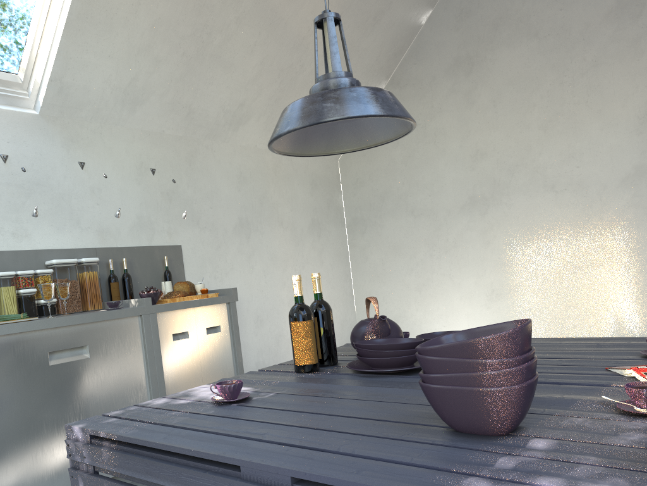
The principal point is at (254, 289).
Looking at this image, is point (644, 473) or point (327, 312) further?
point (327, 312)

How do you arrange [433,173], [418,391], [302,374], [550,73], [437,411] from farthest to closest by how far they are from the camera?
1. [433,173]
2. [550,73]
3. [302,374]
4. [418,391]
5. [437,411]

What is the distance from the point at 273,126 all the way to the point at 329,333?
11.4ft

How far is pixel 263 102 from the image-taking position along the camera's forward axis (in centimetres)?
477

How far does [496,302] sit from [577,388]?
407cm

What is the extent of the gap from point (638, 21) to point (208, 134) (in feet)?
11.3

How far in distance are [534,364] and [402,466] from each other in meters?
0.34

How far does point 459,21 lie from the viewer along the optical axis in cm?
512

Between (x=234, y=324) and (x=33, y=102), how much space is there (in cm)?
198

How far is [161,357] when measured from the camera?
3.47 metres

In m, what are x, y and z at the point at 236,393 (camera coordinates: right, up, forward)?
(-0.06, -0.30, 1.60)

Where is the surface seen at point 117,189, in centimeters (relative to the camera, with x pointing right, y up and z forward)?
(-99, 73, 400)

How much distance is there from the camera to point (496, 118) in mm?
4976

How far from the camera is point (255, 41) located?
4250 millimetres

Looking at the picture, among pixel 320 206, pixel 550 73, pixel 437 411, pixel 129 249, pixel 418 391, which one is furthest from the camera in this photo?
pixel 320 206

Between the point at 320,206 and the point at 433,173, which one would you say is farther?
the point at 320,206

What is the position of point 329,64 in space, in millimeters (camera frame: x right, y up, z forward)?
(223, 654, 1607)

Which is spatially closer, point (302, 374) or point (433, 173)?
point (302, 374)

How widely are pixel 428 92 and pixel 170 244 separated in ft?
9.94

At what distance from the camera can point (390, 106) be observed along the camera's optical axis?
145 cm

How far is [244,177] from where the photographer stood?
4.99 metres

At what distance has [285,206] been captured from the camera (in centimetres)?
540

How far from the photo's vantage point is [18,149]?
3.48 meters
